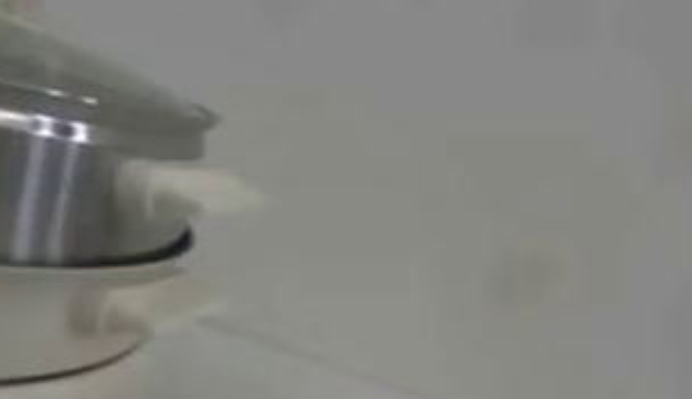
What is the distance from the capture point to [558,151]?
2.204 feet

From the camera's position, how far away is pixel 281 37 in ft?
2.37

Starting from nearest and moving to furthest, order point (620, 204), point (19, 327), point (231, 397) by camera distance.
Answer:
1. point (19, 327)
2. point (231, 397)
3. point (620, 204)

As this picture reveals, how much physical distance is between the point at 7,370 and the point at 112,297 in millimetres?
55

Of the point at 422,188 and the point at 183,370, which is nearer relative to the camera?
the point at 183,370

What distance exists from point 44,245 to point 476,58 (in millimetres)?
457

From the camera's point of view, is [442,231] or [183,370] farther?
[442,231]

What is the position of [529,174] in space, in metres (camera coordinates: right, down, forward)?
(0.165, -0.022, 0.678)

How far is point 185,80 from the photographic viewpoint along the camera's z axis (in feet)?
2.43

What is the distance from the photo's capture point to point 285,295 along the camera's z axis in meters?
0.73

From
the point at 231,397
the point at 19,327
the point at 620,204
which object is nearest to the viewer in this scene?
the point at 19,327

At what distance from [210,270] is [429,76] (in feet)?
0.91

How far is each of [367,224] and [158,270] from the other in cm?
34.7

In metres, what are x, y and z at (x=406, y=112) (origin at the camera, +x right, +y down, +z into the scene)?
(0.056, -0.077, 0.699)

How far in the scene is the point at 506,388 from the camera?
689 mm

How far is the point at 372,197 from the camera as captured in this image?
2.318ft

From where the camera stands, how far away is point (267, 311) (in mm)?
731

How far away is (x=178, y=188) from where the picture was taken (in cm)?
34.4

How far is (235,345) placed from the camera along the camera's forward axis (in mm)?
704

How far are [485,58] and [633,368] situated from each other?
0.31 m

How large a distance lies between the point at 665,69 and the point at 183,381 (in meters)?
0.48

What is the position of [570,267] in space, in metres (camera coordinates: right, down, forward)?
(0.204, 0.062, 0.674)

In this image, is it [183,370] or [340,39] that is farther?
[340,39]
